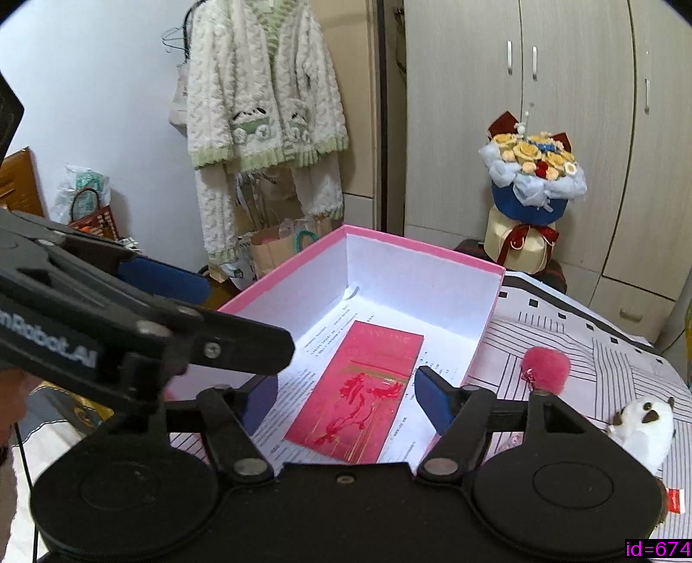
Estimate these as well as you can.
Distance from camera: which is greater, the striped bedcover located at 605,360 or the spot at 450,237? Farther: the spot at 450,237
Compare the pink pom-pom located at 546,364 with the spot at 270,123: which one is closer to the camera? The pink pom-pom located at 546,364.
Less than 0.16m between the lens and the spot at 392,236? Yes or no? No.
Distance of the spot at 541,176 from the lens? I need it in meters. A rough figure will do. I'd estimate 0.56m.
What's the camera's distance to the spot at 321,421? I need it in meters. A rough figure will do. That's 0.30m.
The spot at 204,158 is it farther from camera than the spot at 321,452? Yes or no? Yes.
